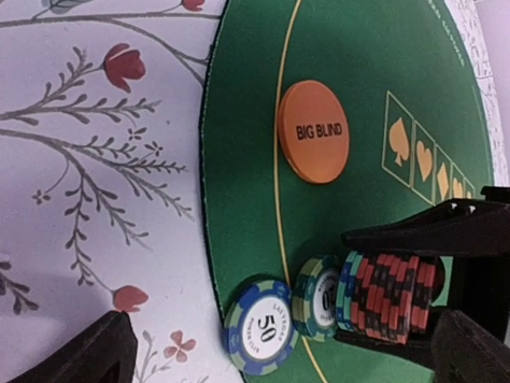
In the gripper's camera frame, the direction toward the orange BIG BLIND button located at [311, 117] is up.
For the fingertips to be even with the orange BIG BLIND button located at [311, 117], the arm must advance 95 mm.
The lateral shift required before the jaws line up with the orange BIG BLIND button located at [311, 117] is 12 mm to the right.
